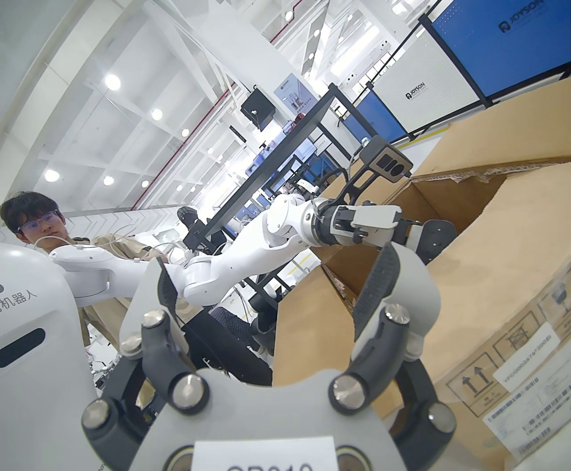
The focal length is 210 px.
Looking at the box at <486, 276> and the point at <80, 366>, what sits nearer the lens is the box at <486, 276>.
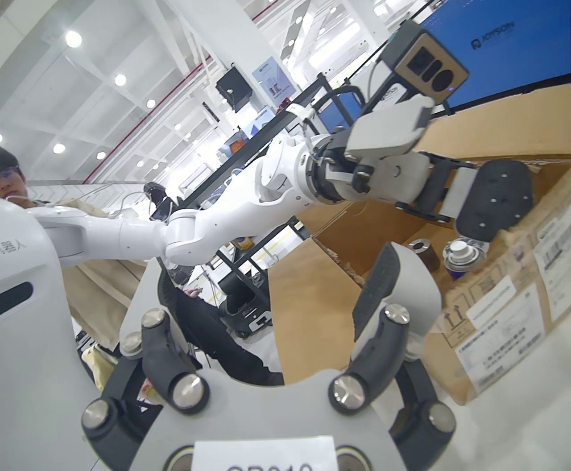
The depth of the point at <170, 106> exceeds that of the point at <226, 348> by 3683mm.
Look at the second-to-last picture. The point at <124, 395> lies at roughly 67mm from the camera.
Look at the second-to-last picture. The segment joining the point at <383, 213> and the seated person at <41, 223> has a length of 1278mm.
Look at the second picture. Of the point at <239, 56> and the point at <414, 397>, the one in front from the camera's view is the point at <414, 397>.
